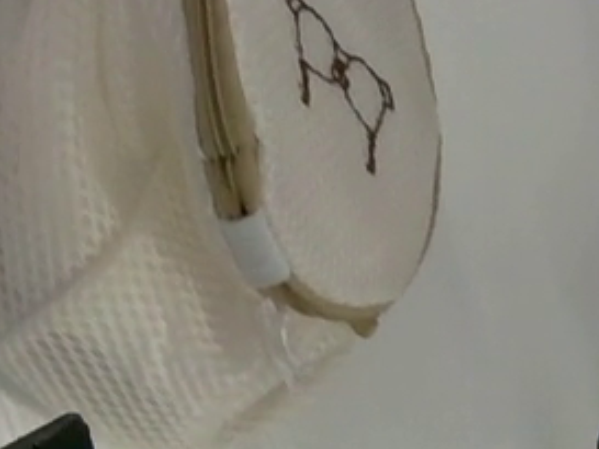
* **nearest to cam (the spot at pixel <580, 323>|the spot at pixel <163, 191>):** the spot at pixel <163, 191>
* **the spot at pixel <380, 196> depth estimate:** 0.273 m
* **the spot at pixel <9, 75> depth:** 0.232 m
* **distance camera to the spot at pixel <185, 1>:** 0.201 m
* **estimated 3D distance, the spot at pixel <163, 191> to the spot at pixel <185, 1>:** 0.053 m
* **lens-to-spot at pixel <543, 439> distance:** 0.410 m
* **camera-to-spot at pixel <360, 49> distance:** 0.283 m
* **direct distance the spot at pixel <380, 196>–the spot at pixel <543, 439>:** 0.202 m
